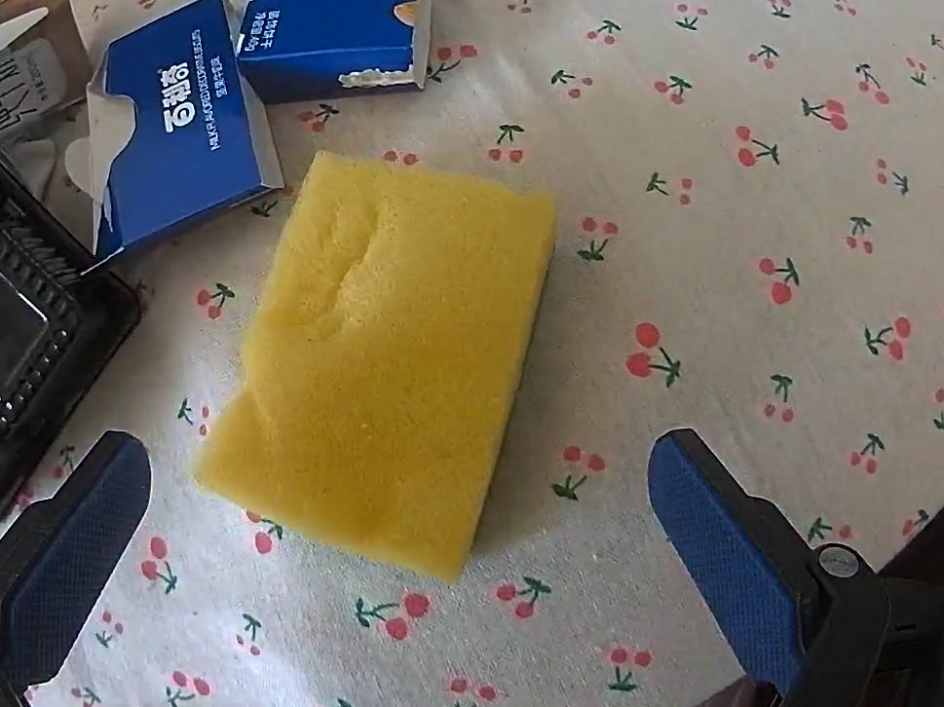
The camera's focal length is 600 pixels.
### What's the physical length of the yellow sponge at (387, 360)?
I'd say 0.086m.

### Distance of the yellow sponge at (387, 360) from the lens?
About 0.123m.

